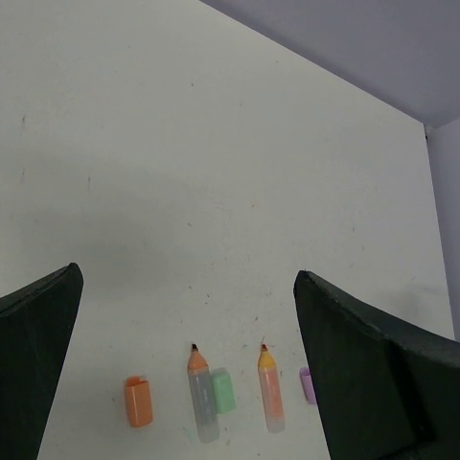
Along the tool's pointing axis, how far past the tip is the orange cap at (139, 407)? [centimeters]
Counting only the direction the gripper points, the orange cap at (139, 407) is ahead of the jaw tips by 1.7 centimeters.
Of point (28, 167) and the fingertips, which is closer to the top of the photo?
Point (28, 167) is nearer the top of the photo than the fingertips.
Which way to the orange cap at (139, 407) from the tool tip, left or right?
Horizontally, the orange cap at (139, 407) is offset from the gripper to the left.
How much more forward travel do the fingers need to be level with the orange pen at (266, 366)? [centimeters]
In the pointing direction, the distance still to close between the jaws and the orange pen at (266, 366) is 8.6 centimeters.
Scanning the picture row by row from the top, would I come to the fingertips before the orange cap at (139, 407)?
Yes.
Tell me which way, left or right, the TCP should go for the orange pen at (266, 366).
To center on the orange pen at (266, 366), the arm must translate right.
